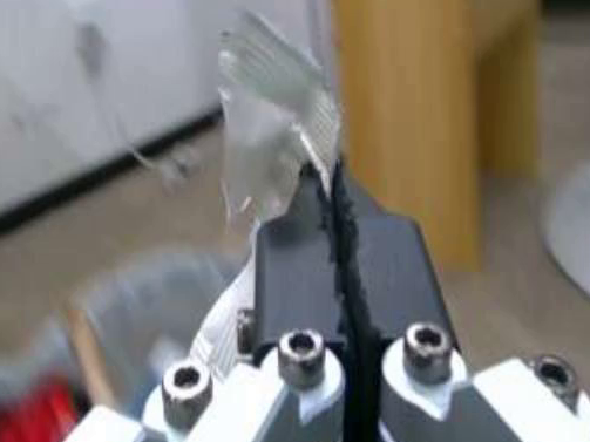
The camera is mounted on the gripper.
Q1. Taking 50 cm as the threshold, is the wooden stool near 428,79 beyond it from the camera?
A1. yes

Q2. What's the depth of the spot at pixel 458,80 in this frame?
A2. 84.6 cm

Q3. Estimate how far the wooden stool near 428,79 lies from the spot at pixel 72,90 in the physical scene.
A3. 94.2 cm

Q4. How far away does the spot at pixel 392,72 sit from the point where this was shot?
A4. 91.2 cm

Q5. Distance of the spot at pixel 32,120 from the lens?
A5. 136.0 cm

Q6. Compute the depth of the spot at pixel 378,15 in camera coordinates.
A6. 89.4 cm

